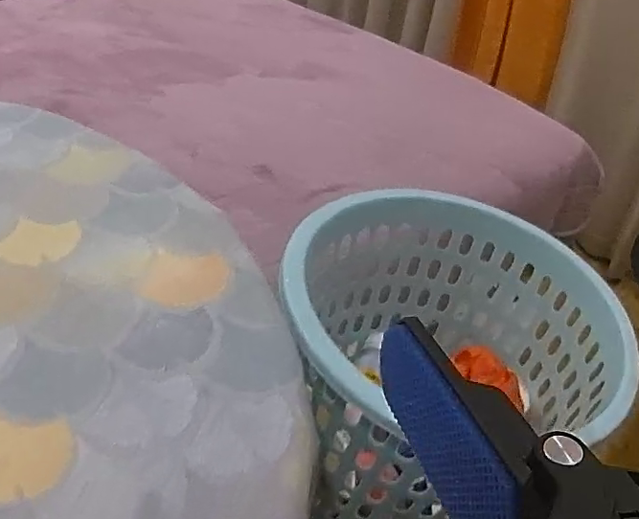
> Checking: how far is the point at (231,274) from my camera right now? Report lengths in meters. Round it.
Roughly 0.35 m
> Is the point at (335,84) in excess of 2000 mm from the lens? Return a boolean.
False
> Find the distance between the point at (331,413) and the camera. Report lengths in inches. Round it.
Roughly 14 in
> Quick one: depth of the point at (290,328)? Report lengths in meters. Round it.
Roughly 0.33 m
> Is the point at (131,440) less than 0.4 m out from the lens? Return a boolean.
True
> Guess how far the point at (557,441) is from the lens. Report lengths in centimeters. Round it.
Roughly 9 cm
